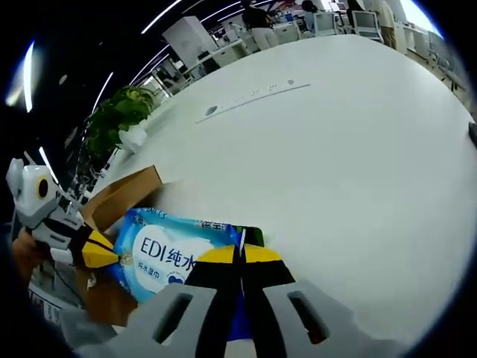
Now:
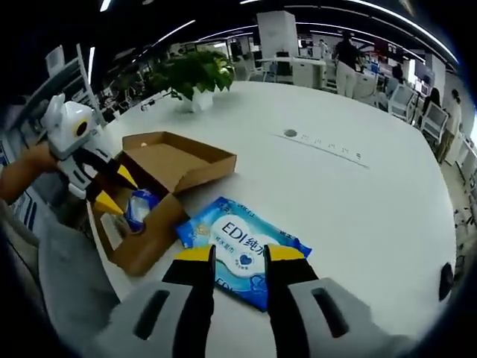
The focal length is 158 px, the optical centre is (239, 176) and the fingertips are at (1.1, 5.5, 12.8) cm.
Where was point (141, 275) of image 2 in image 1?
[124, 324]
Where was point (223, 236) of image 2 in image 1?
[145, 259]
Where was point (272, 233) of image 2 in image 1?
[196, 231]
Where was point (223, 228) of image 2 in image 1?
[141, 248]
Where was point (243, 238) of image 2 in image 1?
[163, 253]
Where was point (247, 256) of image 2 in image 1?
[175, 278]
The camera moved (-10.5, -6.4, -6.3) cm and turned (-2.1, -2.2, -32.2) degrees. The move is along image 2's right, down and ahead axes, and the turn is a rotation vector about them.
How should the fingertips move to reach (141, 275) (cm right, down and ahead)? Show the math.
Match in image 1: (124, 324)
Lens distortion: too large to triangulate
Estimated depth ≈ 20.2 cm
Right of the camera ≈ -17.8 cm
Down from the camera ≈ 18.1 cm
From the fingertips = (right, down, depth) − fingertips = (-17.8, 18.1, 20.2) − (1.1, 5.5, 12.8) = (-18.9, 12.6, 7.4) cm
Would the fingertips close on that exact spot? no
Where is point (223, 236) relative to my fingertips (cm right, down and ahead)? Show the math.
Match in image 1: (145, 259)
Lens distortion: too large to triangulate
Estimated depth ≈ 21.1 cm
Right of the camera ≈ -2.2 cm
Down from the camera ≈ 8.6 cm
From the fingertips = (right, down, depth) − fingertips = (-2.2, 8.6, 21.1) − (1.1, 5.5, 12.8) = (-3.3, 3.1, 8.3) cm
Would the fingertips close on that exact spot? no
